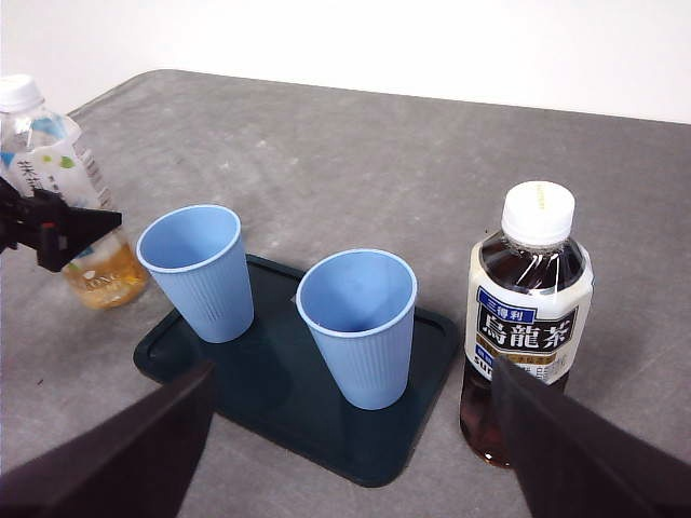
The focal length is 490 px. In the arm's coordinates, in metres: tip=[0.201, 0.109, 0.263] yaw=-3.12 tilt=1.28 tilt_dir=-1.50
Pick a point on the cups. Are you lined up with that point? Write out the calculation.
Cups: at (201, 270)
Spot straight below the gripper: below the picture
Offset right in the picture ≈ -0.137 m
Offset up in the picture ≈ 0.207 m
Picture right, in the arm's axes = (cos(yaw), sin(yaw)) = (cos(-3.12), sin(-3.12)) = (-1.000, -0.022)
Picture up, in the arm's axes = (-sin(yaw), cos(yaw)) = (0.022, -1.000)
Move = offset right × picture right + offset up × picture up = -0.137 × (-1.000, -0.022) + 0.207 × (0.022, -1.000) = (0.142, -0.204) m
New position = tip + move = (0.201, 0.109) + (0.142, -0.204) = (0.343, -0.095) m
Distance to move = √(0.142² + (-0.204)²) = 0.249 m
Lined up (within 0.02 m)? 0.249 ≥ 0.02, so no
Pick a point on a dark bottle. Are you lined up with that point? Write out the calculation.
Dark bottle: at (530, 323)
Spot straight below the gripper: below the picture
Offset right in the picture ≈ 0.074 m
Offset up in the picture ≈ 0.090 m
Picture right, in the arm's axes = (cos(yaw), sin(yaw)) = (cos(-3.12), sin(-3.12)) = (-1.000, -0.022)
Picture up, in the arm's axes = (-sin(yaw), cos(yaw)) = (0.022, -1.000)
Move = offset right × picture right + offset up × picture up = 0.074 × (-1.000, -0.022) + 0.090 × (0.022, -1.000) = (-0.072, -0.092) m
New position = tip + move = (0.201, 0.109) + (-0.072, -0.092) = (0.129, 0.017) m
Distance to move = √((-0.072)² + (-0.092)²) = 0.117 m
Lined up (within 0.02 m)? 0.117 ≥ 0.02, so no
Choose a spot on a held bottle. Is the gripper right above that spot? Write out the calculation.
Held bottle: at (65, 182)
Spot straight below the gripper: below the picture
Offset right in the picture ≈ -0.237 m
Offset up in the picture ≈ 0.258 m
Picture right, in the arm's axes = (cos(yaw), sin(yaw)) = (cos(-3.12), sin(-3.12)) = (-1.000, -0.022)
Picture up, in the arm's axes = (-sin(yaw), cos(yaw)) = (0.022, -1.000)
Move = offset right × picture right + offset up × picture up = -0.237 × (-1.000, -0.022) + 0.258 × (0.022, -1.000) = (0.243, -0.253) m
New position = tip + move = (0.201, 0.109) + (0.243, -0.253) = (0.444, -0.144) m
Distance to move = √(0.243² + (-0.253)²) = 0.351 m
Lined up (within 0.02 m)? 0.351 ≥ 0.02, so no
